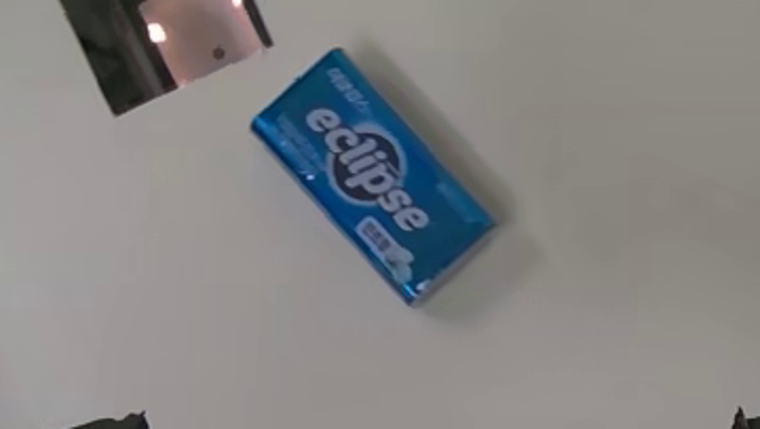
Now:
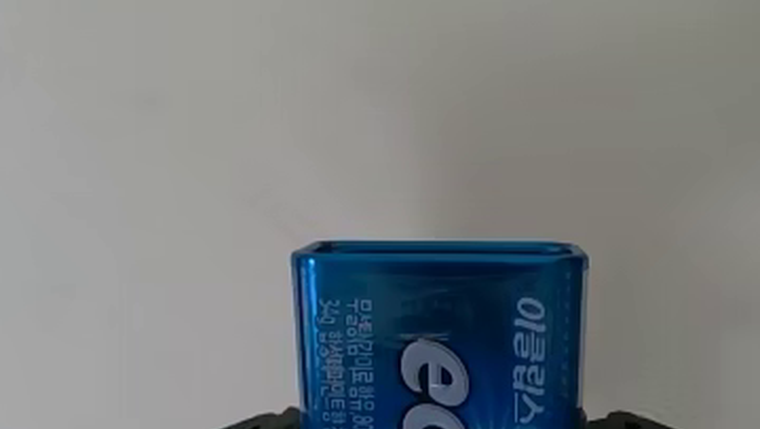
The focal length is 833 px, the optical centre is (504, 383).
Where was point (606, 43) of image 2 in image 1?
out of view
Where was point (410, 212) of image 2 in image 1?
[694, 283]
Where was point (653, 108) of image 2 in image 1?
out of view
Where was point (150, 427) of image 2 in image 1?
[491, 375]
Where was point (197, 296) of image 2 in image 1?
[551, 300]
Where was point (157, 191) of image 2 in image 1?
[548, 232]
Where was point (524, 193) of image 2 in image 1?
out of view
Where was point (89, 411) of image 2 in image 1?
[455, 354]
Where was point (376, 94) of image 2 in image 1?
[694, 212]
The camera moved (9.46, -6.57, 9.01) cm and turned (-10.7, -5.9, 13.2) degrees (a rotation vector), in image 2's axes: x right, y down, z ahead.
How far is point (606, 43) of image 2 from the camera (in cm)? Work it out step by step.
Match in image 1: out of view, so can't triangulate
Estimated depth ≈ 15.8 cm
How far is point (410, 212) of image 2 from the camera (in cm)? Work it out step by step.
Match in image 1: (694, 283)
Lens distortion: small
Without the rotation = (694, 283) rotated by (10.7, 5.9, -13.2) degrees = (748, 60)
Disparity in x = 748 − 410 = 338 px
Pixels from centre = 748 − 504 = 244 px
Depth = (focal length × move right − pixels from centre × move ahead) ÷ disparity = (833 × 9.46 − 244 × 9.01) ÷ 338 = (7880.18 − 2198.44) ÷ 338 = 5681.74 ÷ 338 = 16.8 cm
